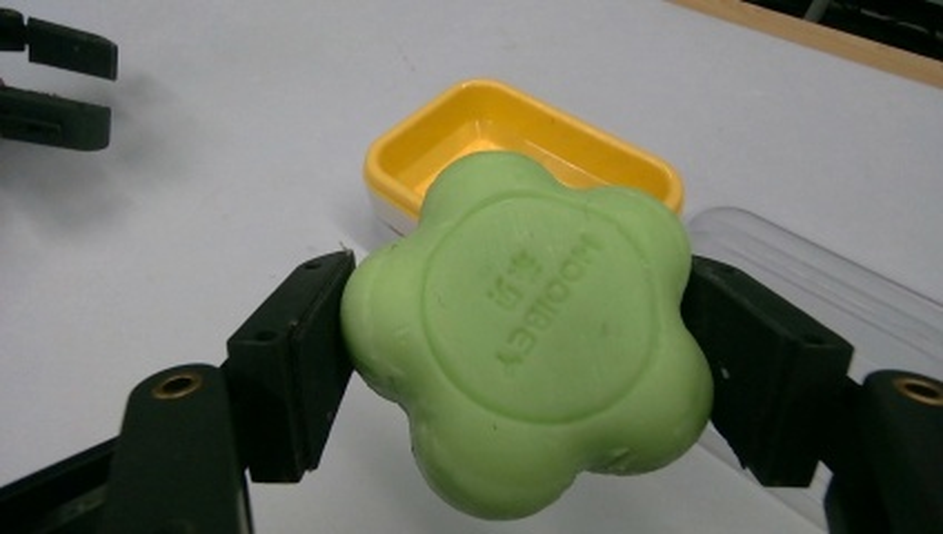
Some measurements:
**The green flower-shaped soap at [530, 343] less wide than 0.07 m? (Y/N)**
Y

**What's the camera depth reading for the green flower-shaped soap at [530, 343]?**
0.070 m from the camera.

